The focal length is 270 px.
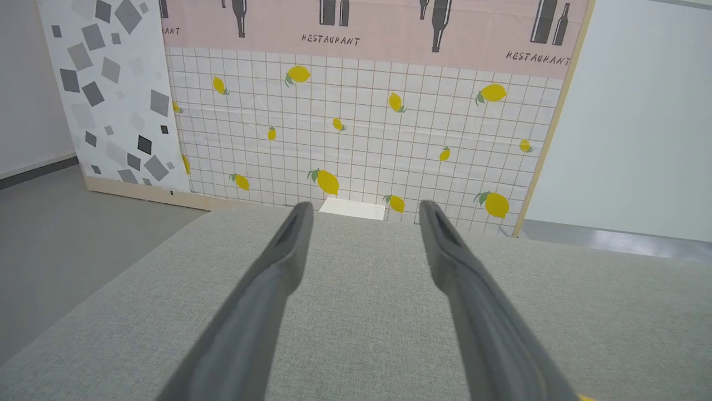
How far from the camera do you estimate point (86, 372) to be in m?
0.210

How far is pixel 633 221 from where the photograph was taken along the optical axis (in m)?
1.040

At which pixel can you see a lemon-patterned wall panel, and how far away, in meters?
(356,128), 0.904 meters

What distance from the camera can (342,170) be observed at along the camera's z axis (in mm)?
972

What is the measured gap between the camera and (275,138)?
0.965m

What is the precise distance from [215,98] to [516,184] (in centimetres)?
106.8

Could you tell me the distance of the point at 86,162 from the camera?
1174 millimetres

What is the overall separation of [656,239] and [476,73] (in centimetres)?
107.9

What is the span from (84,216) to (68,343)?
122.4cm

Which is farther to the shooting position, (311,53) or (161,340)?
(311,53)

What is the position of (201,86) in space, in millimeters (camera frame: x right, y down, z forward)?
(-532, -365, 929)

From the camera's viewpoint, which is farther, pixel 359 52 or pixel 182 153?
pixel 182 153

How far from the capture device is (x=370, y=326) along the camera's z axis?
0.261 m

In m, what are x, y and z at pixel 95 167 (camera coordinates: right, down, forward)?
(-1.168, -0.104, 1.177)

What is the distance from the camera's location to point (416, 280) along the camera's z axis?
32.1cm

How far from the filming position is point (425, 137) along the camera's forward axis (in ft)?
2.884

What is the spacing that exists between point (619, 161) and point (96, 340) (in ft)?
4.723

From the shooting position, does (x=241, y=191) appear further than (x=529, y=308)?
Yes
